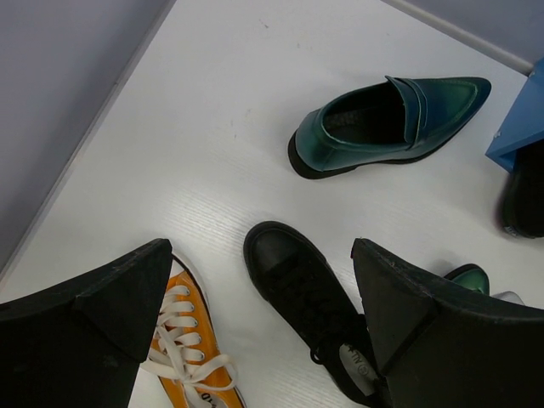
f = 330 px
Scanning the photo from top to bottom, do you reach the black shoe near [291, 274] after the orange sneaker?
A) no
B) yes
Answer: A
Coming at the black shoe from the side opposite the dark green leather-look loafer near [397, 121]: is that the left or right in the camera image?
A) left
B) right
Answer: A
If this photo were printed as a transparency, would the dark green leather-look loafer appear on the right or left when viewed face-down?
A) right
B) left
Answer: B
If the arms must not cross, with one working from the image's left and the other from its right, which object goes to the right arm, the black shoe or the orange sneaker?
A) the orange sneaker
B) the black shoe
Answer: B
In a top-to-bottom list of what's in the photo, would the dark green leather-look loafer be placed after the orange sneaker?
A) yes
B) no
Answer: B
